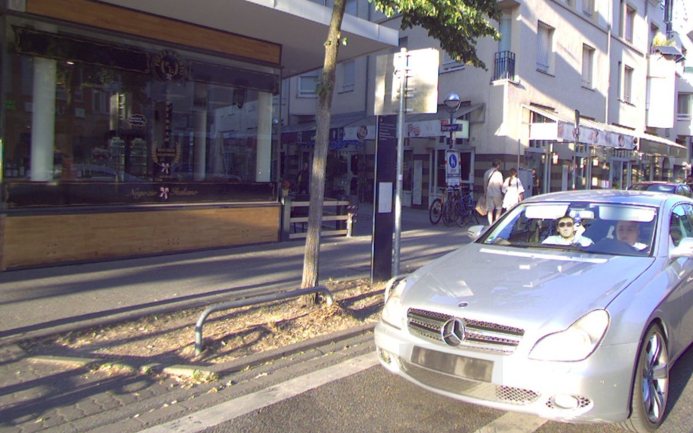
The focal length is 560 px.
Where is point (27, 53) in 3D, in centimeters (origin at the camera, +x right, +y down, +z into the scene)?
(-420, -208, 742)

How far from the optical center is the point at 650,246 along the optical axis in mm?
4342

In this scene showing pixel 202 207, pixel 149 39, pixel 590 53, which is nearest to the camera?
pixel 149 39

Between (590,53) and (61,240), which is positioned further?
(590,53)

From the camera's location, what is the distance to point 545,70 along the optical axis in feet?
60.6

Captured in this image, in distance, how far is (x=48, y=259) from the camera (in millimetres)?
7828

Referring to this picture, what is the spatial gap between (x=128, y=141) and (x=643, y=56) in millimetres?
23428

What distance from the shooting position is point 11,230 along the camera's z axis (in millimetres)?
7490

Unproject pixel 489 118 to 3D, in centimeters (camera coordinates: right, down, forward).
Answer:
(460, -302, 1754)

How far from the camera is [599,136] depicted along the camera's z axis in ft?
62.2

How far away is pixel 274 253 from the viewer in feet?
31.2

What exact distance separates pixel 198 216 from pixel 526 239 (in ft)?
18.9

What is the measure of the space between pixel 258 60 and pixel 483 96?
991cm

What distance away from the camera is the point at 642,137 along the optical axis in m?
22.4

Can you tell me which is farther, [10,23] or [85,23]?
[10,23]

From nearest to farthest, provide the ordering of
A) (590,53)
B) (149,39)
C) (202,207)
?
(149,39) → (202,207) → (590,53)

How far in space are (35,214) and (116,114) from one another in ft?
36.3

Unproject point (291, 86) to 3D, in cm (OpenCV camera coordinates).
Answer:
(-280, -636, 2819)

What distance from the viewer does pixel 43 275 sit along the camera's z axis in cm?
732

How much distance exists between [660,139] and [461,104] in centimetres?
1158

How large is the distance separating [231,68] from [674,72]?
25.8 meters

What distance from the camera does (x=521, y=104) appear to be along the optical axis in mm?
17397

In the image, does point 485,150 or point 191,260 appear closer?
point 191,260
